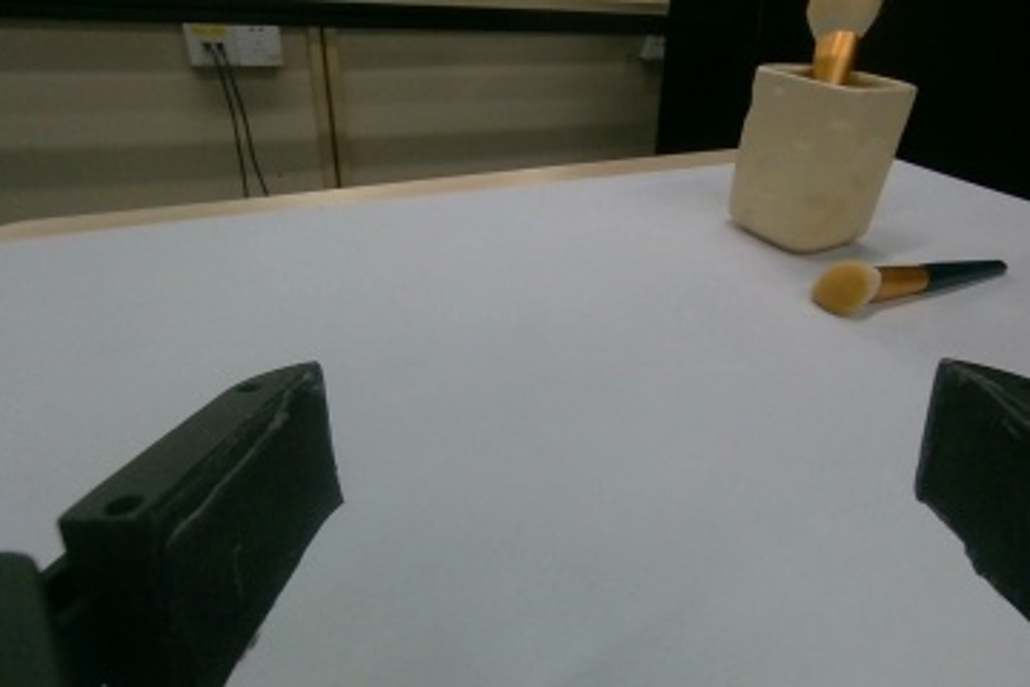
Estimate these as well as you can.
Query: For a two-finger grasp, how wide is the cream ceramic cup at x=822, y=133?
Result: around 95 mm
